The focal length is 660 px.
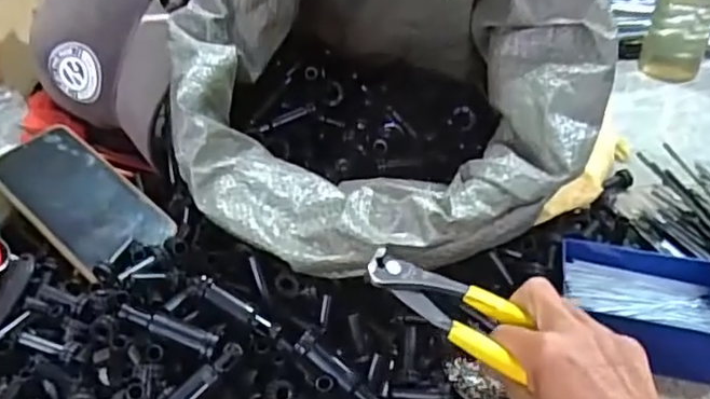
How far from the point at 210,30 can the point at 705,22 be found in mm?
618

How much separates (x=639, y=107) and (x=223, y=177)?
1.853ft

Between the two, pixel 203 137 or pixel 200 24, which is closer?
pixel 203 137

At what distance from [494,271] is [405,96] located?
1.079 ft

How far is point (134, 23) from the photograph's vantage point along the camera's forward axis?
0.571 metres

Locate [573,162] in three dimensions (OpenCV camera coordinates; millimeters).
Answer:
(146, -25, 449)

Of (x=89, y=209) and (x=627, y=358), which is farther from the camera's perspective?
(x=89, y=209)

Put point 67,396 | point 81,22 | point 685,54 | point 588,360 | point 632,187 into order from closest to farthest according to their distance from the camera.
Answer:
1. point 588,360
2. point 67,396
3. point 81,22
4. point 632,187
5. point 685,54

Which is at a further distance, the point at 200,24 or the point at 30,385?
the point at 200,24

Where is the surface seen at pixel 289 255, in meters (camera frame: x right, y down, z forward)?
(-0.043, 0.036, 0.433)

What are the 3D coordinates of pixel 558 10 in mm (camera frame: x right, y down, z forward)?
(146, -136, 475)

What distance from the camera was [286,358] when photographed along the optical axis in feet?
1.413

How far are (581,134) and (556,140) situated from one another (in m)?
0.022

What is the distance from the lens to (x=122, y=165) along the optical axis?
22.70 inches

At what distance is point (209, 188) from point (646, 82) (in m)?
0.636

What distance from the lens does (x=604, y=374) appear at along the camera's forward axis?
0.364 m

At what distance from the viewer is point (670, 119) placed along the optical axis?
785mm

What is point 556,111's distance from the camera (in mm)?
468

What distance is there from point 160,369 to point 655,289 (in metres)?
0.358

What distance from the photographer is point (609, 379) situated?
36.3 cm

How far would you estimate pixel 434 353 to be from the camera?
1.498 feet

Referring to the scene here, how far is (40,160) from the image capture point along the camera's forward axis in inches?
21.24

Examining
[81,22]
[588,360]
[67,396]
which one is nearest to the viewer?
[588,360]
